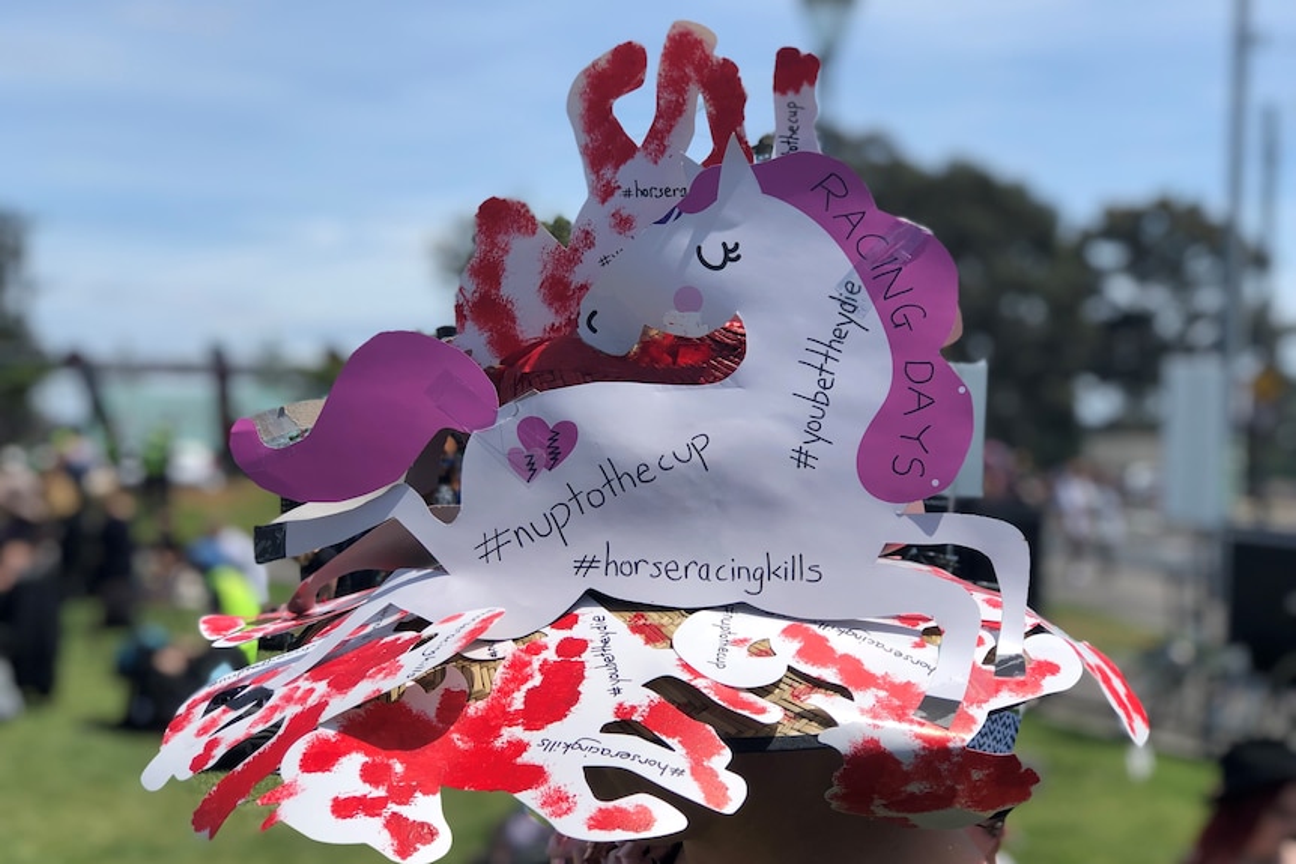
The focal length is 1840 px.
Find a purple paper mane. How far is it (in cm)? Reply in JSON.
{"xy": [901, 314], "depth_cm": 95.4}
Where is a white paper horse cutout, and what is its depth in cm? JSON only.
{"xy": [722, 450], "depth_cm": 94.5}
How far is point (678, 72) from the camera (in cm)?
100.0
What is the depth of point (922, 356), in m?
0.953
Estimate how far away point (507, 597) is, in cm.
93.9
